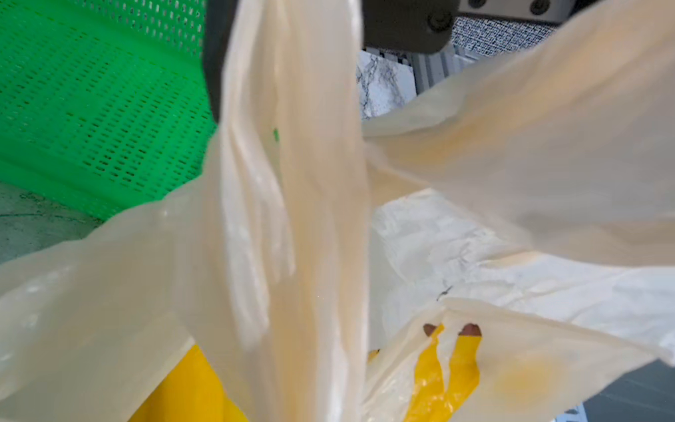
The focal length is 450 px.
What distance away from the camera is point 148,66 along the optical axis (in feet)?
1.471

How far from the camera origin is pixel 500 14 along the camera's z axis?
13.1 cm

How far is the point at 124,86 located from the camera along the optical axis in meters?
0.424

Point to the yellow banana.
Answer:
[192,413]

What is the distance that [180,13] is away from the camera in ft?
1.427

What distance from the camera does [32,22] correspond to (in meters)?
0.419

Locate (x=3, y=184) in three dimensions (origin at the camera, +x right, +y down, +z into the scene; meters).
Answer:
(-0.264, -0.020, 0.334)

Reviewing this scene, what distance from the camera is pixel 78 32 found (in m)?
0.434

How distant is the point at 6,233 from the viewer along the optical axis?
1.040 ft

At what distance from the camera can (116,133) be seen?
0.393m

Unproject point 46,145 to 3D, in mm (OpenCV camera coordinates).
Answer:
(-245, -51, 360)
